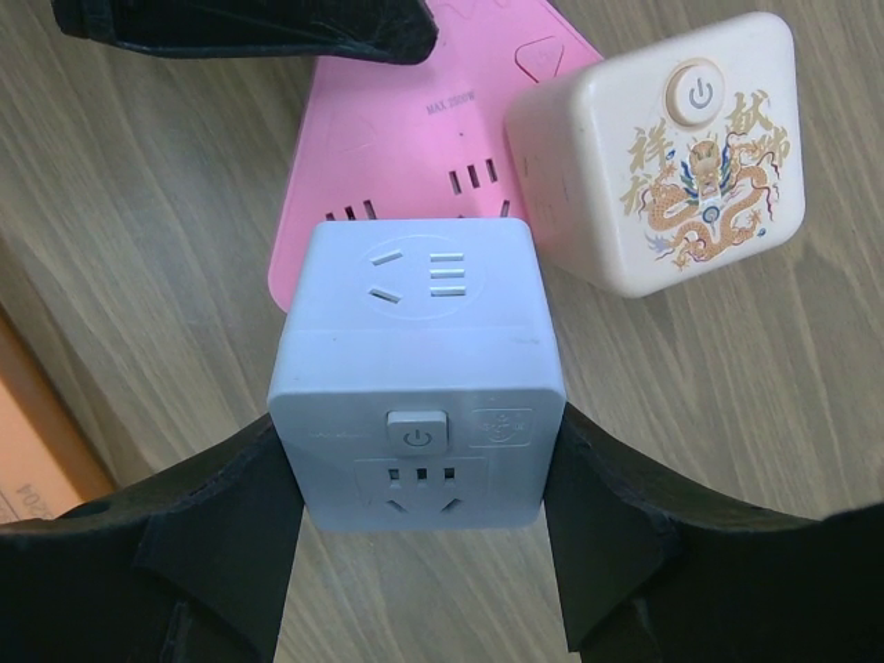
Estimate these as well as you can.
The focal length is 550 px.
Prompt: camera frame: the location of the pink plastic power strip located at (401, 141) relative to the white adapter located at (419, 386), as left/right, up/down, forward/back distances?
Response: Left 0.009 metres / up 0.070 metres / forward 0.066 metres.

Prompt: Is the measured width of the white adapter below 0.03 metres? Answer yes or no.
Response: No.

